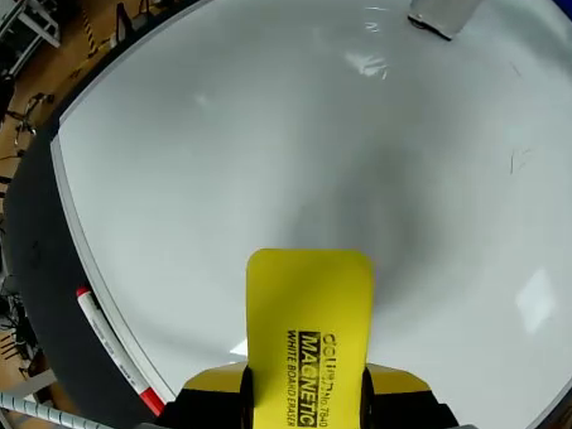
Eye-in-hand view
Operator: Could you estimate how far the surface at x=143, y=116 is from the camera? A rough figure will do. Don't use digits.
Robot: One hundred ninety-four millimetres.
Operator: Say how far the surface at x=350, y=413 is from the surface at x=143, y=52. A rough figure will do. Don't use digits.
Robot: Three hundred thirty-two millimetres.
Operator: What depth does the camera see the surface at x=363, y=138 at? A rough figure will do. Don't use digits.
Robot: One hundred seventy-two millimetres.
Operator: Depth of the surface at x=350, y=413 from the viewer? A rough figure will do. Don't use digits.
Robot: Eighty-six millimetres.
